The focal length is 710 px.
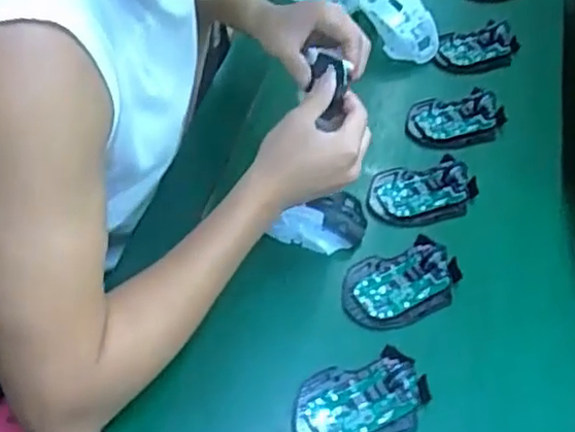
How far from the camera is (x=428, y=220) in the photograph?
715 millimetres

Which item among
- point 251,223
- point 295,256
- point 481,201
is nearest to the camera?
point 251,223

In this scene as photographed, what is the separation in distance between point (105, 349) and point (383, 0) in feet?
1.928

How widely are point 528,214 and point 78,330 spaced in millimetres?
468

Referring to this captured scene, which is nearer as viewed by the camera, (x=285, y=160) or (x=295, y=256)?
(x=285, y=160)

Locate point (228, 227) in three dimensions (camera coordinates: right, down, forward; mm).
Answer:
(-45, 9, 541)

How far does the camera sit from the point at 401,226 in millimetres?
702

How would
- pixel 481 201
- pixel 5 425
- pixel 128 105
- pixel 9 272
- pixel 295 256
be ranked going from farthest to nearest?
pixel 5 425 > pixel 481 201 > pixel 295 256 > pixel 128 105 > pixel 9 272

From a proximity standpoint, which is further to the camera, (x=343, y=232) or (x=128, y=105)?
(x=343, y=232)

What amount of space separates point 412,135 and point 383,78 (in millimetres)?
119

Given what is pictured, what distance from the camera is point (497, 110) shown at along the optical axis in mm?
820

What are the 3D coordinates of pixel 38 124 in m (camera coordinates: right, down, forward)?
(-0.154, -0.057, 0.434)

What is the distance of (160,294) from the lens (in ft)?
1.678

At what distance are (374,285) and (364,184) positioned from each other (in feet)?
0.410

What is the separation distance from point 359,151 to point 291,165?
0.213ft

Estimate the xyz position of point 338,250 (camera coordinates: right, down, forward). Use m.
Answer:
(0.049, 0.032, 0.673)

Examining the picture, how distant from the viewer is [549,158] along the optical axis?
78.8 centimetres

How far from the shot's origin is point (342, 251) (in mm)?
672

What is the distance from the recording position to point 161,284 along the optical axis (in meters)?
0.517

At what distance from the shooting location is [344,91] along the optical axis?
63.2 cm

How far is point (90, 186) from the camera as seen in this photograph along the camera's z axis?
456 mm

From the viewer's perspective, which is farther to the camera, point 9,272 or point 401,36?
point 401,36

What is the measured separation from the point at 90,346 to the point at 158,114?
0.614 ft
